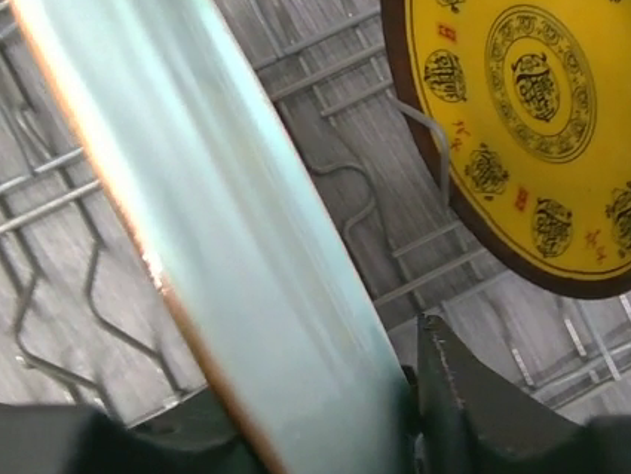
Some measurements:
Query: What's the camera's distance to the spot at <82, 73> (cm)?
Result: approximately 7 cm
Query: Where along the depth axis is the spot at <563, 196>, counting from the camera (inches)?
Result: approximately 8 in
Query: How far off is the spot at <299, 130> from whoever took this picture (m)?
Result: approximately 0.27 m
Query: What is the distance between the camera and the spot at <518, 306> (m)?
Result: approximately 0.26 m
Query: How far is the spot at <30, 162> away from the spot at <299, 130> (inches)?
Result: approximately 5 in
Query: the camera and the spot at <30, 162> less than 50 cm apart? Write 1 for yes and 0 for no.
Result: 1
